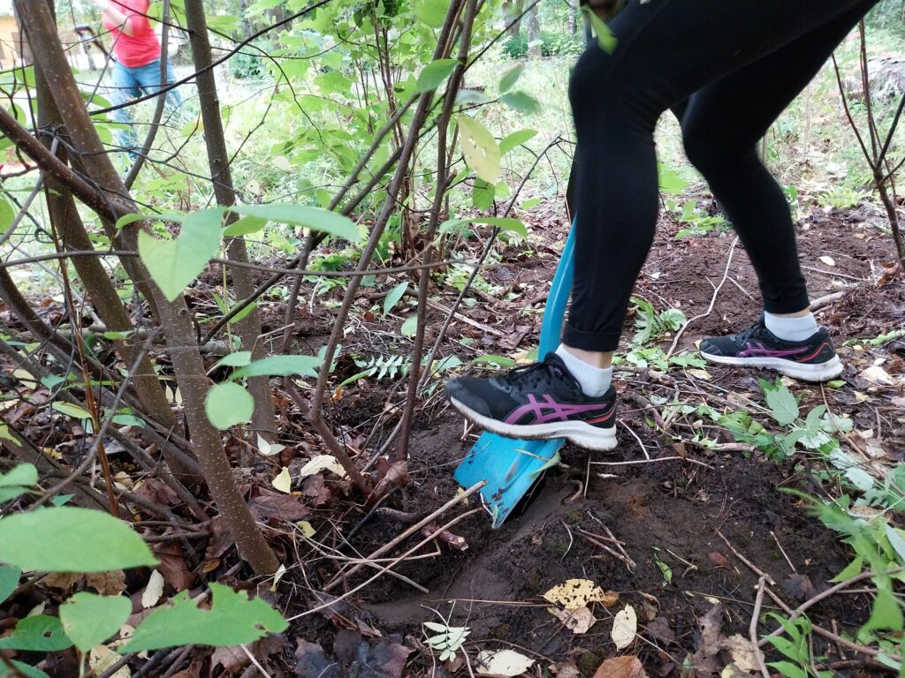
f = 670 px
- width of the green leaf @ [206, 623] (inches): 1.8
- the athletic shoe sole @ [543, 430] longest visible dimension (inches): 10.3
- the black running shoe @ [536, 406] tip-to-tip length (inches): 10.5
